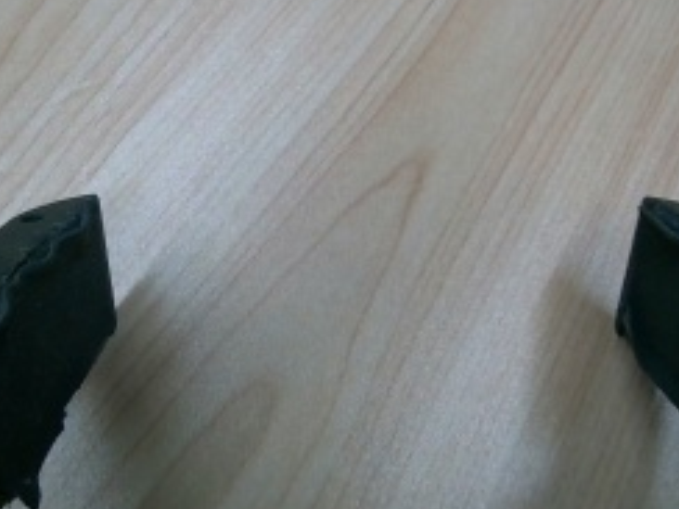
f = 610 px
A string stretched from the spot at pixel (544, 198) to the spot at pixel (432, 463) would measure 5.2 cm.
Of the spot at pixel (393, 107) and the spot at pixel (432, 463), nearest the camera position is the spot at pixel (432, 463).
Along the camera's viewing axis, the spot at pixel (346, 37) is 12.5 cm out.
The vector from the spot at pixel (310, 382) to the spot at pixel (346, 37) has a length of 7.1 cm.
The direct distance between the spot at pixel (393, 107) and the spot at pixel (669, 496) works out to 8.1 cm.
The camera is separated from the spot at pixel (669, 496) by 9.2 cm.
